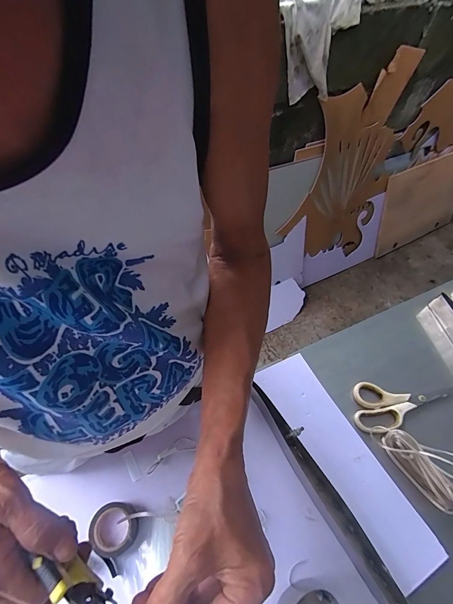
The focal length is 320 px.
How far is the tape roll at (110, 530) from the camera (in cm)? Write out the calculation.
Opposite edges: (113, 501), (113, 558)
Real size ≈ 6.9 cm
Size in the image = 558 − 501 = 57 px
Depth = focal length × real size ÷ size in the image = 320 × 6.9 ÷ 57 = 38.7 cm
